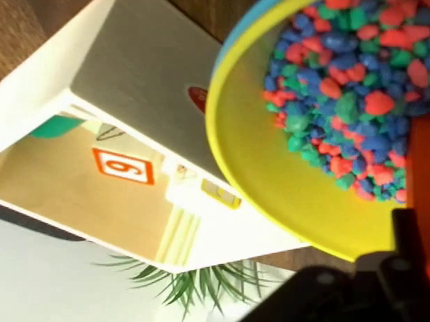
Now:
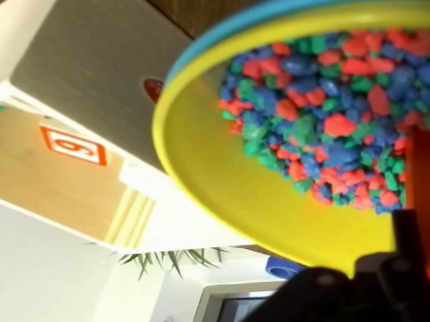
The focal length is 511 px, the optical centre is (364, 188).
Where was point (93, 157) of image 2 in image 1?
[141, 176]
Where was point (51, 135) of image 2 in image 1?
[103, 156]
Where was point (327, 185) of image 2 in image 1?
[369, 179]
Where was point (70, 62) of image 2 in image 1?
[123, 72]
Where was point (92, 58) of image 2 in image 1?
[142, 68]
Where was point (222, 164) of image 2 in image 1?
[268, 159]
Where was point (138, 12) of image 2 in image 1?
[180, 26]
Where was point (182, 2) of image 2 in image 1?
[220, 13]
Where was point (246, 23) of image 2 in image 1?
out of view
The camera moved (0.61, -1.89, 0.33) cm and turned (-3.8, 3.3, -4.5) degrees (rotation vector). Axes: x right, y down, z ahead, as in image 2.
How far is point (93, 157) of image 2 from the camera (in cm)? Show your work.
Match in image 1: (141, 176)
Lens distortion: small
With the camera's turn undone = (141, 176) rotated by (3.8, -3.3, 4.5) degrees = (107, 122)
Disparity in y = 122 - 157 = -35 px
Pixels from centre = 122 - 188 = -66 px
Depth = (focal length × move down - pixels from centre × move ahead) / disparity = (511 × (-1.89) - (-66) × 0.33) / (-35) = (-965.79 - (-21.78)) / (-35) = -944.01 / (-35) = 27.0 cm
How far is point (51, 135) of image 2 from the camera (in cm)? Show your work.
Match in image 1: (103, 156)
Lens distortion: small
With the camera's turn undone = (103, 156) rotated by (3.8, -3.3, 4.5) degrees = (67, 98)
Disparity in y = 98 - 135 = -37 px
Pixels from centre = 98 - 188 = -90 px
Depth = (focal length × move down - pixels from centre × move ahead) / disparity = (511 × (-1.89) - (-90) × 0.33) / (-37) = (-965.79 - (-29.7)) / (-37) = -936.09 / (-37) = 25.3 cm
